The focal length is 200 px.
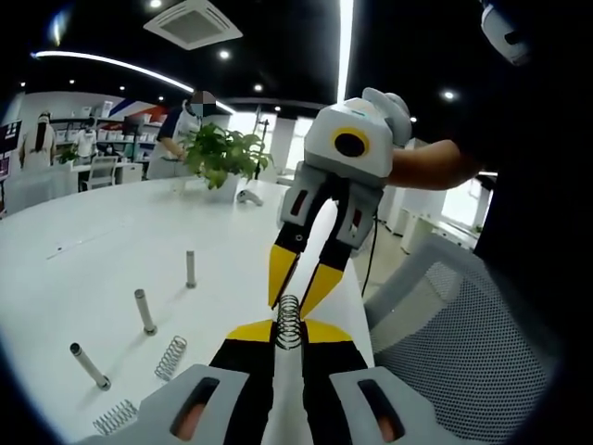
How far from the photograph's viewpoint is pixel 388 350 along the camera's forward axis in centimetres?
22.6

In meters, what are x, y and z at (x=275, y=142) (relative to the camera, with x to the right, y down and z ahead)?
(-0.475, -2.332, 4.858)

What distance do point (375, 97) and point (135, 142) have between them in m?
4.08

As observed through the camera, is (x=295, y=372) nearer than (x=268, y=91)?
Yes

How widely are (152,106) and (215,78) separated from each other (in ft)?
5.95

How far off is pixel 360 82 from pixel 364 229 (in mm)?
3953

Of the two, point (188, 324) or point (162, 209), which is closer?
point (188, 324)

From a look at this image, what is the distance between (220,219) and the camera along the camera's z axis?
56.9 centimetres

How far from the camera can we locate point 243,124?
466.9 cm

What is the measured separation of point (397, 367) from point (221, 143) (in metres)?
0.84

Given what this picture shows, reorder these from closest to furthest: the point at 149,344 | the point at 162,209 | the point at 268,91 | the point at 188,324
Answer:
the point at 149,344 < the point at 188,324 < the point at 162,209 < the point at 268,91

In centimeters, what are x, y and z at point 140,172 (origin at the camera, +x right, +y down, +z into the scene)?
(-235.4, -87.3, 224.3)

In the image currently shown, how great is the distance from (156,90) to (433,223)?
6934 millimetres

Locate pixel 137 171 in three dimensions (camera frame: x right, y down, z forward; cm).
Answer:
(-234.3, -88.1, 215.9)

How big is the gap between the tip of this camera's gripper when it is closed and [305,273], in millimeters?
248

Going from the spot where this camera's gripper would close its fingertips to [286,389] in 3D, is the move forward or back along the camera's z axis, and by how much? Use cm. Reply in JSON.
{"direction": "forward", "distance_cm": 2.3}

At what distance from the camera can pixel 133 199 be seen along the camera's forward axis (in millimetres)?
567

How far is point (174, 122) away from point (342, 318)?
1.52m

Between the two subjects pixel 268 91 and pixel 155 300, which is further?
pixel 268 91

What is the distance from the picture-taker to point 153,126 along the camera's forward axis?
3.39 m

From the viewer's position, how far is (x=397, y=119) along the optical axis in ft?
0.39

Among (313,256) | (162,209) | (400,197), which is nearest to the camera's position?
(313,256)

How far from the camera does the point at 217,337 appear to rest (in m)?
0.18

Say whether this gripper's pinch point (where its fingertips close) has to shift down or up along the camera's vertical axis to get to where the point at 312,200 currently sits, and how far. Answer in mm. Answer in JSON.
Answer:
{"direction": "up", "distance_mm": 83}

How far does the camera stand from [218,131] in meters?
0.71

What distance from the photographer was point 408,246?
3342mm

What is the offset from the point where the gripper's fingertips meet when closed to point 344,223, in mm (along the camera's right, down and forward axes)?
(38, -63, 42)
